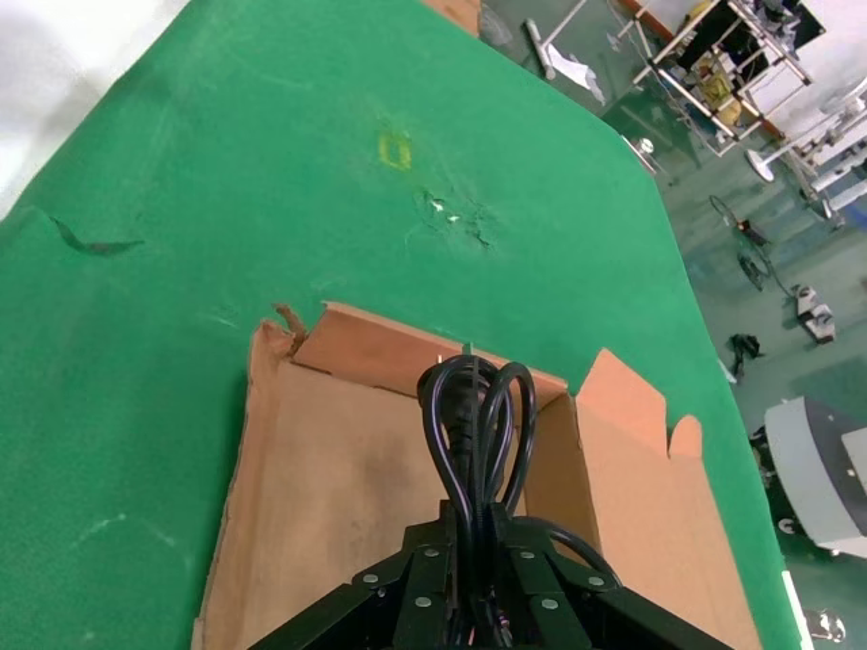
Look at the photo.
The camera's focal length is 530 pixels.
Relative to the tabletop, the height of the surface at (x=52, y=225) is 0.8 inches.
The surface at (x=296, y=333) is 1.2 inches above the tabletop.
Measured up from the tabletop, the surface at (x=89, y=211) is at 0.9 inches.
